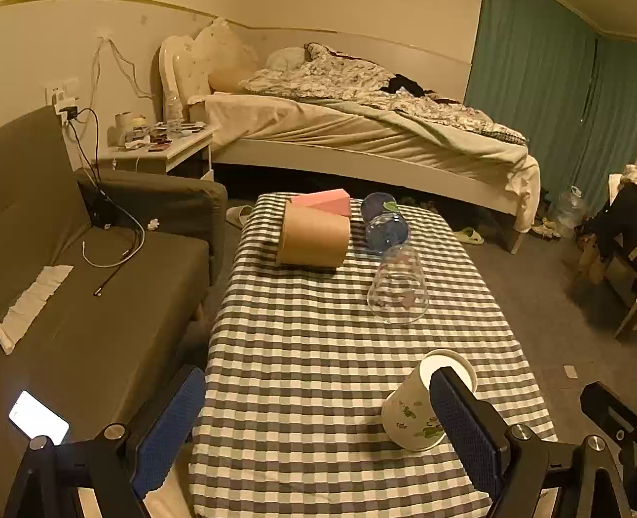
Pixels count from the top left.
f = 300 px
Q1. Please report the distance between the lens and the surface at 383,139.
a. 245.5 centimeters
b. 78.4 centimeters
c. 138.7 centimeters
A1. c

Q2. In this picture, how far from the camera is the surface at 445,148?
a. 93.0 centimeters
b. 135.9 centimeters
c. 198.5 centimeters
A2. b

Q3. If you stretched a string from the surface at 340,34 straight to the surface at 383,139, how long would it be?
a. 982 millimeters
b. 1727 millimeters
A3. b

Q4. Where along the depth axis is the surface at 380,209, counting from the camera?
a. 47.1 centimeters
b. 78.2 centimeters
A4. a

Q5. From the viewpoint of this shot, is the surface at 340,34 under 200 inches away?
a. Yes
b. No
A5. a

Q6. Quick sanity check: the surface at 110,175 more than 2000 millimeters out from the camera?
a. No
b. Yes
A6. a

